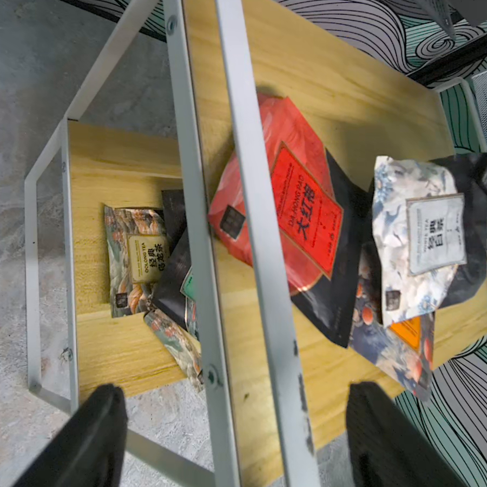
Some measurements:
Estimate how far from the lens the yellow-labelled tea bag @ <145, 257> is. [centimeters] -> 29.1 cm.
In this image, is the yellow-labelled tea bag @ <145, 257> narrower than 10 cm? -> Yes.
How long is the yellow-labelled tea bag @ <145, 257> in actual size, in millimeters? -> 77 mm.
